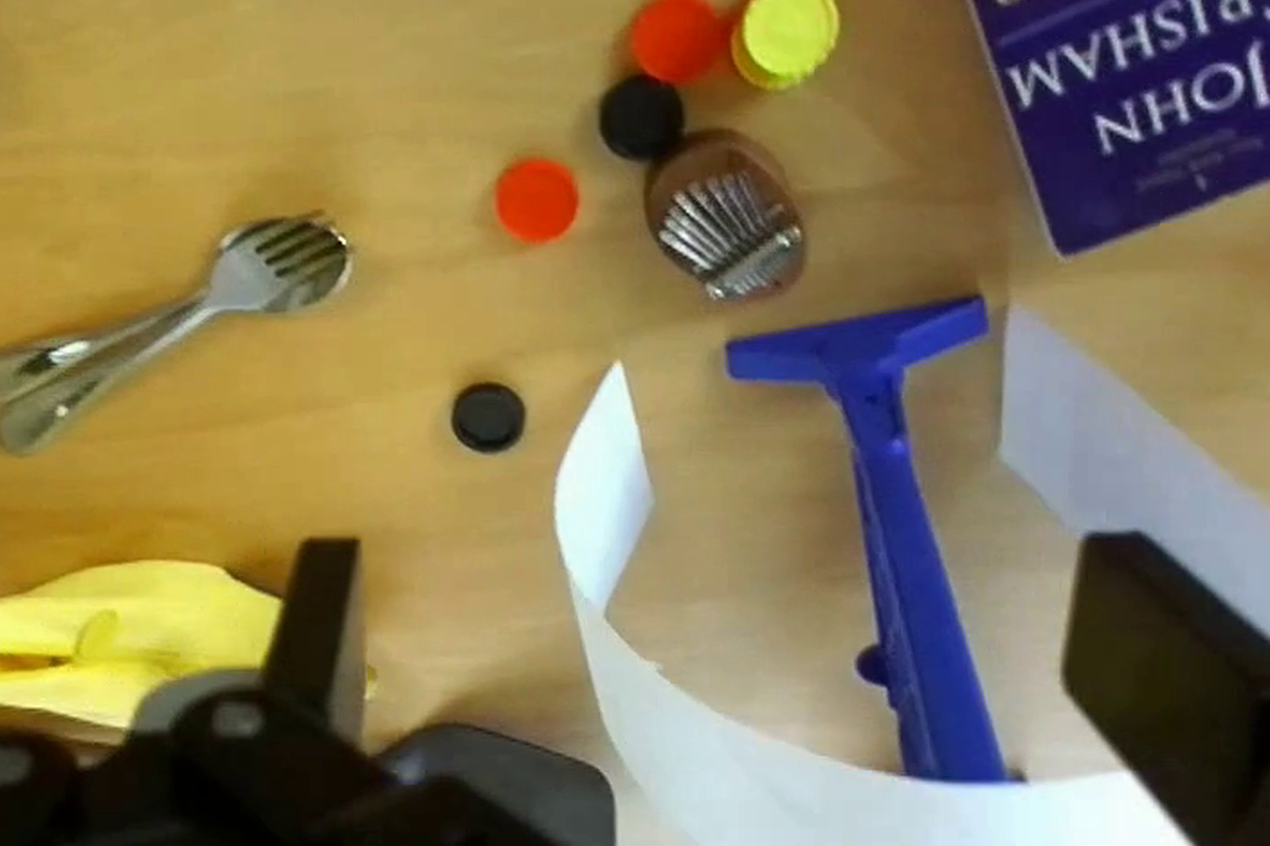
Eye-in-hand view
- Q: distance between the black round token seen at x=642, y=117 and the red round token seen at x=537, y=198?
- approximately 5.1 cm
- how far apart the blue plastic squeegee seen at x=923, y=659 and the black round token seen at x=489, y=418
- approximately 23.2 cm
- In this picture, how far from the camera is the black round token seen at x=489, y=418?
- approximately 56.7 cm
